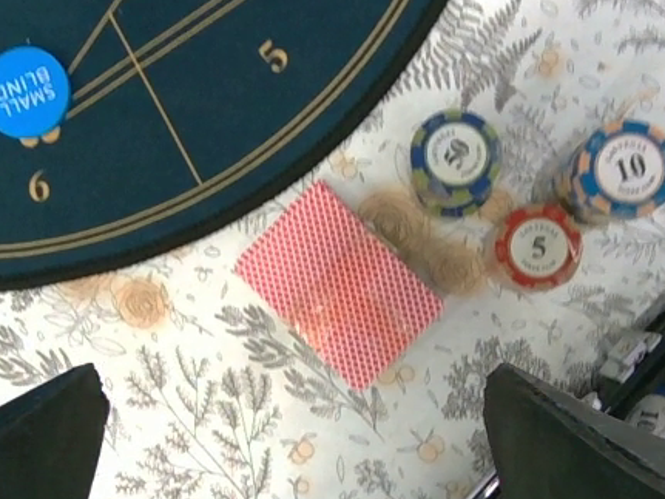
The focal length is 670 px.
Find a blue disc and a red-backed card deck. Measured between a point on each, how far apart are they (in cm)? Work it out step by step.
Blue disc: at (23, 85), depth ≈ 36.6 cm
Red-backed card deck: at (332, 280), depth ≈ 34.1 cm
Gap across the image ≈ 20.0 cm
Depth gap = 36.6 − 34.1 = 2.5 cm
Straight-line distance = √(gap across the image² + depth gap²) = √(20.0² + 2.5²) = 20.2 cm
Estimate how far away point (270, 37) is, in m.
0.36
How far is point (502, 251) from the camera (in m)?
0.31
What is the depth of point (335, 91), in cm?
35.9
